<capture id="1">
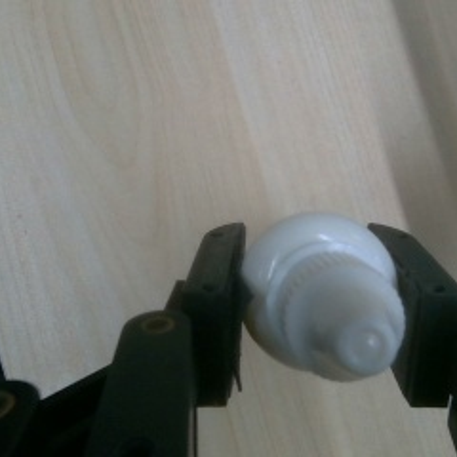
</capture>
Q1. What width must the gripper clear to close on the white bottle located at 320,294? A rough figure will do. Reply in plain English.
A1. The estimated width of the white bottle located at 320,294 is 1 in.

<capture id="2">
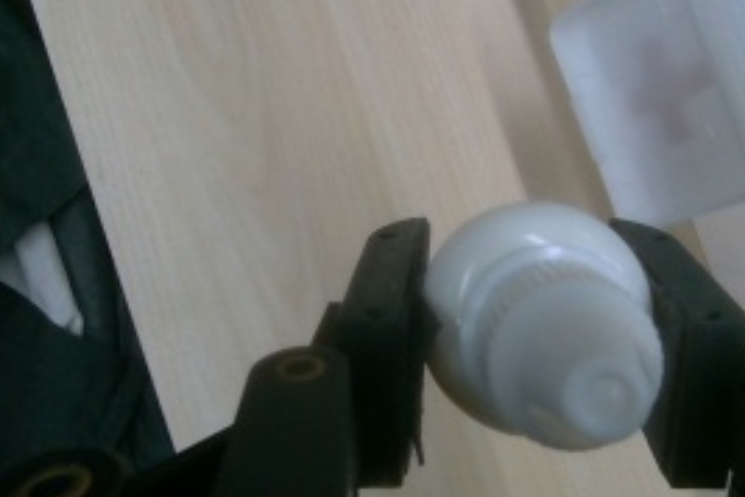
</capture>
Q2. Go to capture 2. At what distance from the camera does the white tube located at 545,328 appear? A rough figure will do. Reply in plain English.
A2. The range from the camera to the white tube located at 545,328 is 3 in.

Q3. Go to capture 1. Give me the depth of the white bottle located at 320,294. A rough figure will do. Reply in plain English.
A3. Along the camera's viewing axis, the white bottle located at 320,294 is 3 in out.

